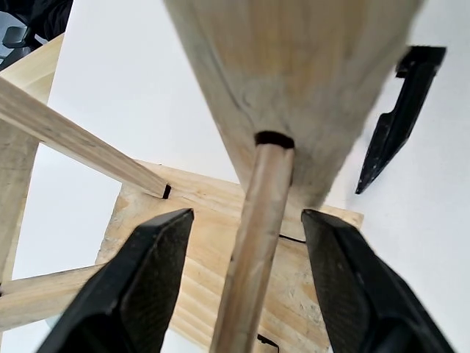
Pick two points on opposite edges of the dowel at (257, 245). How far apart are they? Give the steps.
Physical size ~ 1.2 cm
Edges: (235, 240), (275, 249)
Size in the image = sqrt((275 - 235)**2 + (249 - 240)**2) = 41 px
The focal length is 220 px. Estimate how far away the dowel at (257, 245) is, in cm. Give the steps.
Depth = focal length * physical size / size in the image = 220 * 1.2 / 41 = 6.4 cm
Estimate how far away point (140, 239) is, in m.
0.066
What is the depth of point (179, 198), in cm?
21.5
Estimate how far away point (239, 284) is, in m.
0.064
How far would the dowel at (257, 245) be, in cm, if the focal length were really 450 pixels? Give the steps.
Depth = focal length * physical size / size in the image = 450 * 1.2 / 41 = 13.2 cm
